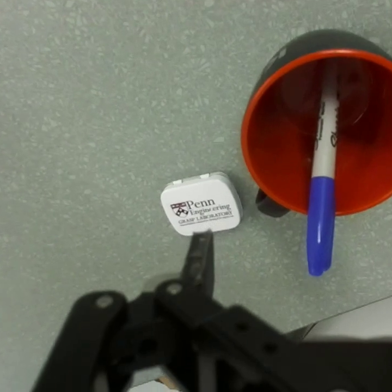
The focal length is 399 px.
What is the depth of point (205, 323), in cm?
9.4
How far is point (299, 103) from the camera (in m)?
0.25
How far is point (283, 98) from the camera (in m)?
0.25
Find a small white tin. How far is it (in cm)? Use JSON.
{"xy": [202, 203], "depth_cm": 31.5}
